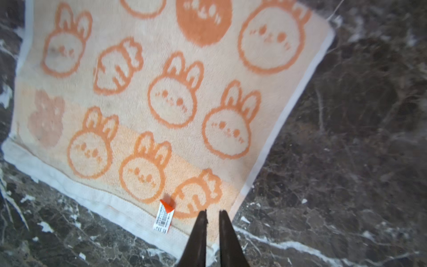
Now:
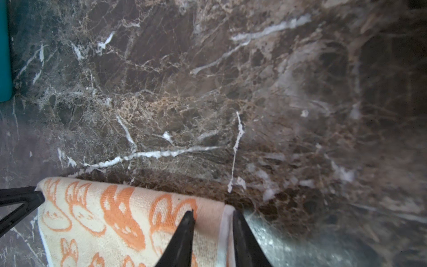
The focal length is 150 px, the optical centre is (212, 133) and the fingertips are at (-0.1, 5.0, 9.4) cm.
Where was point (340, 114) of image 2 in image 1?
out of view
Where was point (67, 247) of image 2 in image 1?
[68, 20]
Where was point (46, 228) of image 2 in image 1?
out of view
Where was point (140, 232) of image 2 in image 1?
[229, 17]
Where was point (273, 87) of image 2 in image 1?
out of view
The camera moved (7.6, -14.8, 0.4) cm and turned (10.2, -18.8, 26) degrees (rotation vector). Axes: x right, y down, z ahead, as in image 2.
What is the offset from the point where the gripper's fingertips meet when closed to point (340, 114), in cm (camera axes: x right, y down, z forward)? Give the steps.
Same point in image 1: out of view, so can't triangulate
Depth by eye ≈ 8.4 cm
Right of the camera = (x − centre x) × depth / focal length = (340 − 212) × 8.4 / 150 = 7.2 cm
Down from the camera = (y − centre y) × depth / focal length = (114 − 133) × 8.4 / 150 = -1.1 cm
Offset = (right, down, depth) − fingertips = (7.2, -1.1, 8.4) − (-0.1, 5.0, 9.4) = (7.3, -6.1, -1.0) cm
Between the fingers? no
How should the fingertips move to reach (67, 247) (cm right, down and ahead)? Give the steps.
Same point in image 1: (68, 20)
Lens distortion: small, but non-square pixels can throw off triangulation
Depth by eye ≈ 19.1 cm
Right of the camera ≈ -18.6 cm
Down from the camera ≈ 13.6 cm
Offset = (right, down, depth) − fingertips = (-18.6, 13.6, 19.1) − (-0.1, 5.0, 9.4) = (-18.5, 8.6, 9.7) cm
Between the fingers? no
